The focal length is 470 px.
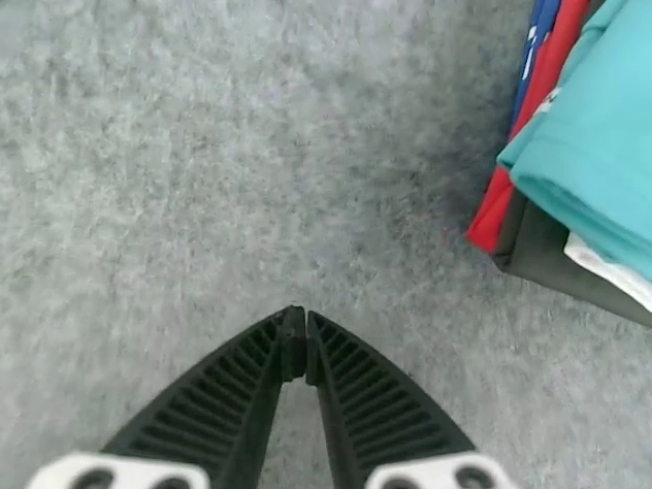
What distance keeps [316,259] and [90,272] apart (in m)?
0.09

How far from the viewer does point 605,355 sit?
21.8cm

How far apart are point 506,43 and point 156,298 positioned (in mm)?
176

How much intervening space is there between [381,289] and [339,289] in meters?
0.02

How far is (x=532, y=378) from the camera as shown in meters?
0.21

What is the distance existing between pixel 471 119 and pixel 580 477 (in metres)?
0.17

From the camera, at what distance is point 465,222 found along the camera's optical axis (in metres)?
0.20

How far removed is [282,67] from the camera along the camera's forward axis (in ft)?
0.60

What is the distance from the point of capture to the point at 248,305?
194mm

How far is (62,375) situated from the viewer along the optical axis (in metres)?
0.19

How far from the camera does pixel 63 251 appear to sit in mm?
181

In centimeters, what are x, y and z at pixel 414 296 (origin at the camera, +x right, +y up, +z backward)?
(3.8, -2.2, -20.2)

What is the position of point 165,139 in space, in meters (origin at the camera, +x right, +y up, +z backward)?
(-0.062, 0.040, -0.180)

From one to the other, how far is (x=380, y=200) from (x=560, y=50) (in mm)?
86

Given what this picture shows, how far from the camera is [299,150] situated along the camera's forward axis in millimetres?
188

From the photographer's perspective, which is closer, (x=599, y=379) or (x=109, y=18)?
(x=109, y=18)

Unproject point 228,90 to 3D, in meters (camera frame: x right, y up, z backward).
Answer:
(-0.038, 0.060, -0.181)

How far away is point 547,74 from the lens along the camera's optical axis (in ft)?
0.57

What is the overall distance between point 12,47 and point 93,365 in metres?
0.12
